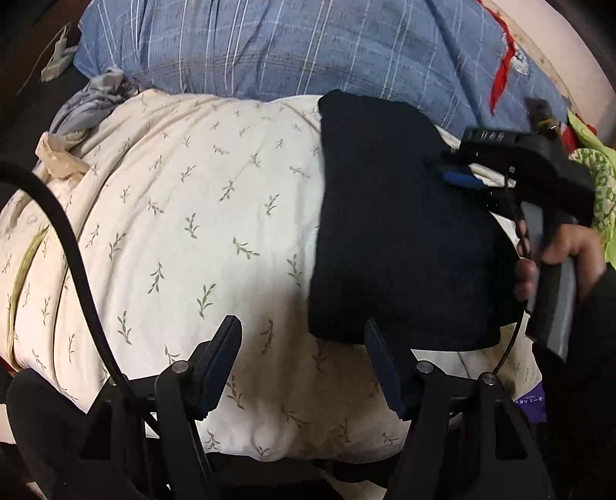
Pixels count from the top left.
**At which pixel can you see a dark navy garment, and how far away, in cm?**
400,231, 17 cm

**The spot at 300,140 and the spot at 248,430: which one is nearer to the camera?**
Comparing the spot at 300,140 with the spot at 248,430, the nearer to the camera is the spot at 248,430.

**Tell which is farther away: the spot at 108,322 or the spot at 210,199.**
Of the spot at 108,322 and the spot at 210,199, the camera is farther from the spot at 210,199.

